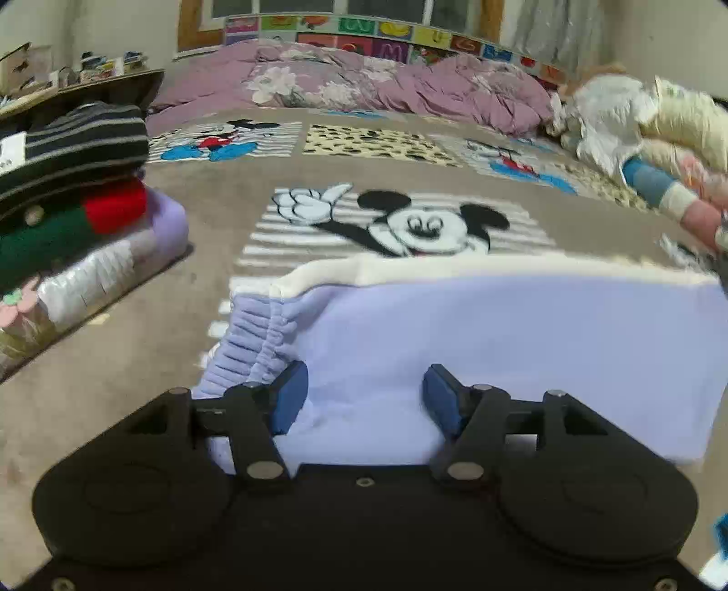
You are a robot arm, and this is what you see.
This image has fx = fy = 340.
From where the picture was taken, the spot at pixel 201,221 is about 11.0 inches away.
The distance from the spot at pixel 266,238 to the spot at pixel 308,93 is 37.7 inches.
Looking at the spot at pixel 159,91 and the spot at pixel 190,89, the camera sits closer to the spot at pixel 190,89.
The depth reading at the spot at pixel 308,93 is 38.6 inches.
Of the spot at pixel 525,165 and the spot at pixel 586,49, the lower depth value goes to the spot at pixel 525,165.
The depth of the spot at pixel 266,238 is 10.4 inches.
